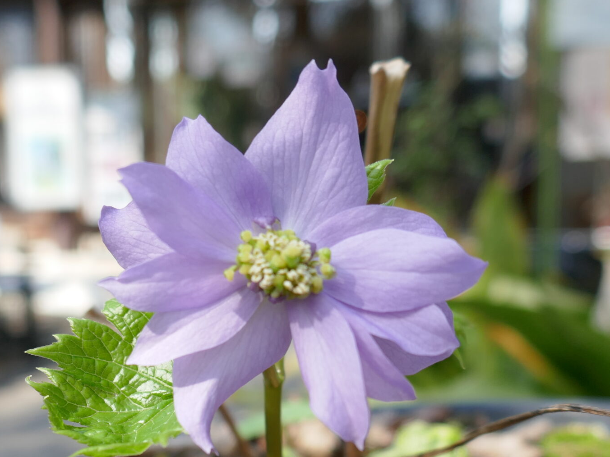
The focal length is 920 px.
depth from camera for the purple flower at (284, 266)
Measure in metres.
Roughly 0.133 m
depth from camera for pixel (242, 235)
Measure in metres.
Roughly 0.138 m
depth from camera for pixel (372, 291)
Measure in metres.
Roughly 0.133 m
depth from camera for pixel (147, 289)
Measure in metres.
Roughly 0.131 m
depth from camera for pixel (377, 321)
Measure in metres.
Roughly 0.133 m
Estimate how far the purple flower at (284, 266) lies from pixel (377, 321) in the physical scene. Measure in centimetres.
Roughly 1.6 cm
